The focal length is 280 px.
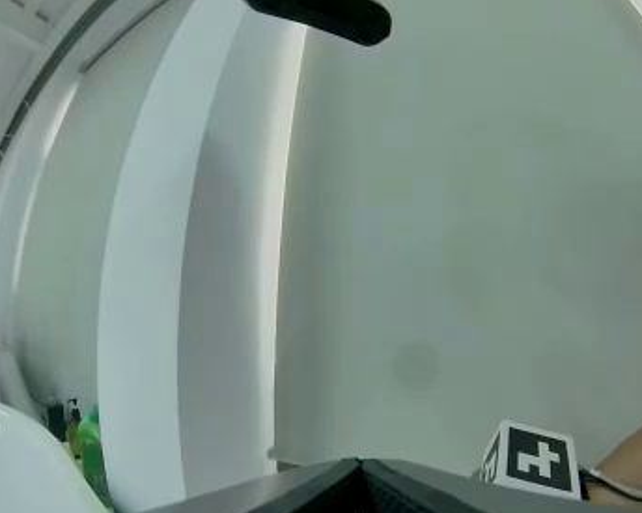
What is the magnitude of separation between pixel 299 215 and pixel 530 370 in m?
0.42

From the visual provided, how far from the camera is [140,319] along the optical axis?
331mm

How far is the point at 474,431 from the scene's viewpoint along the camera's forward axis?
0.942 feet

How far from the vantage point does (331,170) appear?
0.48 metres

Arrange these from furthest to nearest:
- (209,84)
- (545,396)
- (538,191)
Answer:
1. (209,84)
2. (538,191)
3. (545,396)

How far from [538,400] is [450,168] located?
1.148 ft

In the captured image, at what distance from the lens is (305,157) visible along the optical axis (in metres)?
0.51

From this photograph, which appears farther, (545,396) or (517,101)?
(517,101)

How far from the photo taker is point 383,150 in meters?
0.45

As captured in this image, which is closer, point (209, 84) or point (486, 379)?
point (486, 379)

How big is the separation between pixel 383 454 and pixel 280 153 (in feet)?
1.73

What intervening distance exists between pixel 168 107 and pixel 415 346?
529mm

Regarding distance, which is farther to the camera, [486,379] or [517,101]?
[517,101]

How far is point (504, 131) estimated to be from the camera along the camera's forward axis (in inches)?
15.00

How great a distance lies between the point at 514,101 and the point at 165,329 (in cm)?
59.9

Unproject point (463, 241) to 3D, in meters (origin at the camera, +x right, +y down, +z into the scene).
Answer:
(0.194, -0.027, 0.364)

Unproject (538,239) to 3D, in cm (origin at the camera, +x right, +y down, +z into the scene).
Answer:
(28.9, -3.6, 32.4)

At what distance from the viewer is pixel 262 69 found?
0.49m

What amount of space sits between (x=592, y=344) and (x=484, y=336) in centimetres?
15.2

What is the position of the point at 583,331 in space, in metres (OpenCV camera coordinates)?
(0.338, 0.079, 0.268)

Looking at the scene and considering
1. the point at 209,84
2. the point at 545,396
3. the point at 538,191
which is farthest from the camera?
the point at 209,84

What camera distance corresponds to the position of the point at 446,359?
0.33 metres

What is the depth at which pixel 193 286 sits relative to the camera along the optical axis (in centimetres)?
33.0
